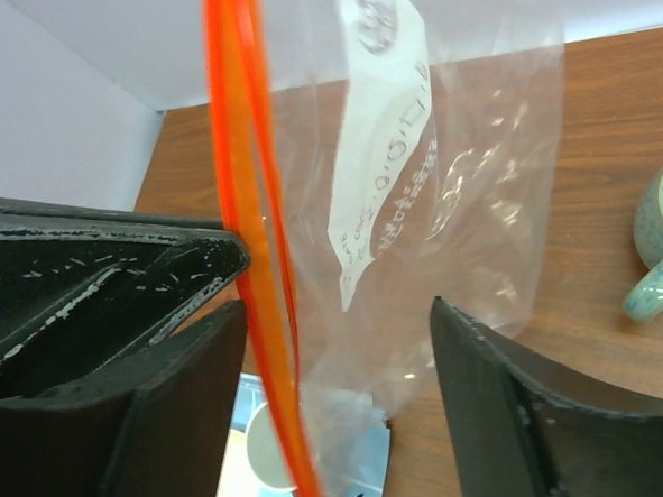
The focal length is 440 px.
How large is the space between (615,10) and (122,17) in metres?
0.54

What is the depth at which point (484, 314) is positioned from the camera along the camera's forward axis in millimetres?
380

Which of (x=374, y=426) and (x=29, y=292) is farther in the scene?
(x=374, y=426)

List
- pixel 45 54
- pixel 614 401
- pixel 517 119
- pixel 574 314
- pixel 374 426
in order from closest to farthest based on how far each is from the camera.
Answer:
1. pixel 614 401
2. pixel 574 314
3. pixel 374 426
4. pixel 517 119
5. pixel 45 54

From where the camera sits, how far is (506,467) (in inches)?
3.20

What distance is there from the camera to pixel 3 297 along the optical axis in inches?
4.20

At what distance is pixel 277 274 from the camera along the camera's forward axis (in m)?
0.15

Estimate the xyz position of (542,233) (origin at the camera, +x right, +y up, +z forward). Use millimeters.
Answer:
(183, 13, 377)

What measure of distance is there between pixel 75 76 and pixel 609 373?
2.423 ft

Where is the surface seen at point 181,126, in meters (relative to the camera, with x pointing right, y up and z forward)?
(-0.231, 0.188, 0.686)

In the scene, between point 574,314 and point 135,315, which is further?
point 574,314

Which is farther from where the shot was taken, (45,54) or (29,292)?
(45,54)

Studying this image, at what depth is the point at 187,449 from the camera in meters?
0.09

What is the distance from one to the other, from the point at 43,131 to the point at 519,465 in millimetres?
704

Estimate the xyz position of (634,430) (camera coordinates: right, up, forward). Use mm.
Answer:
(32, -19, 46)

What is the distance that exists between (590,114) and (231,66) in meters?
0.38

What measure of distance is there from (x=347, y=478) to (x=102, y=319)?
0.33m

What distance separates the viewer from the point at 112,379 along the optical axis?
8.1 cm

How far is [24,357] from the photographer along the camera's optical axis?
110mm

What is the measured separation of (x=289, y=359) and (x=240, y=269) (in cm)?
4.3

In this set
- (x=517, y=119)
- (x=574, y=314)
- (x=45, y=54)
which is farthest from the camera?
(x=45, y=54)

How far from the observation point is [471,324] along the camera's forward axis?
11.4cm

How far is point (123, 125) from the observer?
704mm
